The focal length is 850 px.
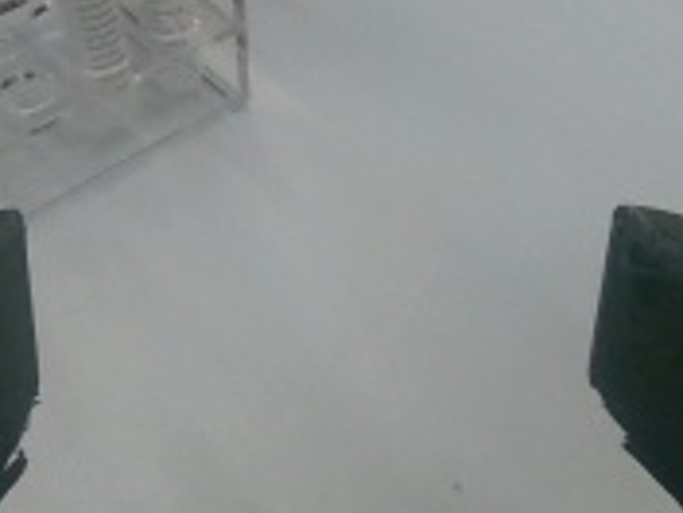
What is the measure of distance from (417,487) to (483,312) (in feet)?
0.170

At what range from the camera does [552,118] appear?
10.48 inches

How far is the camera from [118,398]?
0.199 m

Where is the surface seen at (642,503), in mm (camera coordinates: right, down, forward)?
(64, 53, 188)

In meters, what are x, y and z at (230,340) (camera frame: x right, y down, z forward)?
(-0.028, 0.021, 0.210)

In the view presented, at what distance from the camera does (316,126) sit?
262mm

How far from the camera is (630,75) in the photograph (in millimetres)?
280

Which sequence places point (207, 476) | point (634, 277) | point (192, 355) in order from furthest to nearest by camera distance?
point (192, 355) → point (207, 476) → point (634, 277)

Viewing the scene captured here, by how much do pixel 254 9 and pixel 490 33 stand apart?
0.082 m

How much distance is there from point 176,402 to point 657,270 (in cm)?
13.2

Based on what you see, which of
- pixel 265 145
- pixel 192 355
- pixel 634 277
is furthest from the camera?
pixel 265 145

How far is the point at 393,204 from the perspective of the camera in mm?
242

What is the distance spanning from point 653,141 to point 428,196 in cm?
7.2

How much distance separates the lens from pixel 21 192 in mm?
230

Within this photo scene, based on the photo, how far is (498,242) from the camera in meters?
0.234

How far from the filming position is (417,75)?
0.279 m

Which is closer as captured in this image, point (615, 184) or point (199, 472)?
point (199, 472)

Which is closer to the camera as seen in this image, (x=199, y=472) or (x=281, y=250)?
(x=199, y=472)

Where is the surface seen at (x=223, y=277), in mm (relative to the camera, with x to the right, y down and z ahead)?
(-32, 6, 223)

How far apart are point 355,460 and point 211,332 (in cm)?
4.9

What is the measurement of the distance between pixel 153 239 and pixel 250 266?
0.096ft

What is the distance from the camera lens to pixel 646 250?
0.095 meters

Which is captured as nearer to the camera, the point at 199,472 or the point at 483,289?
the point at 199,472
